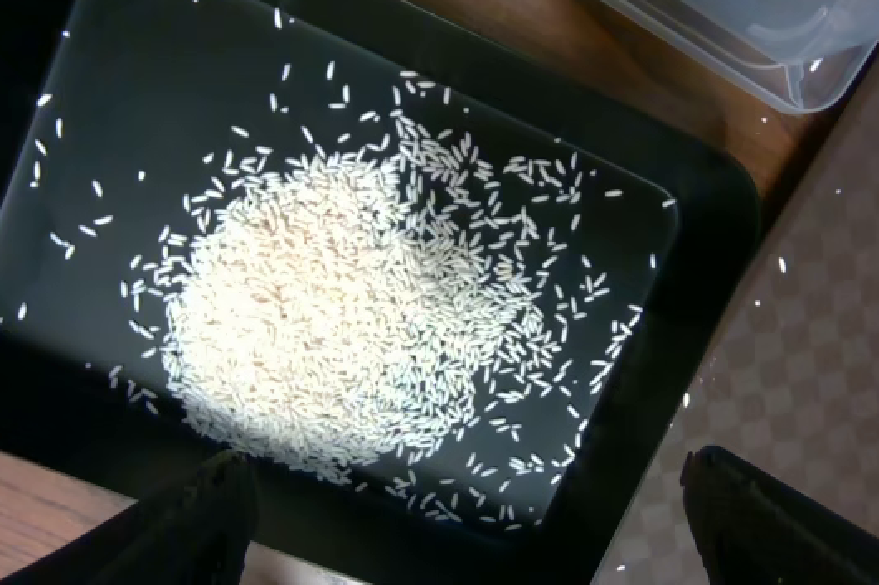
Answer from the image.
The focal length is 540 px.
Prompt: Estimate how much forward motion is left before the fingertips draw even with the black tray at column 95, row 441. A rough figure will do.
Response: Approximately 8cm.

Prompt: Operator question: is the black tray at column 95, row 441 on the right of the gripper?
Response: nope

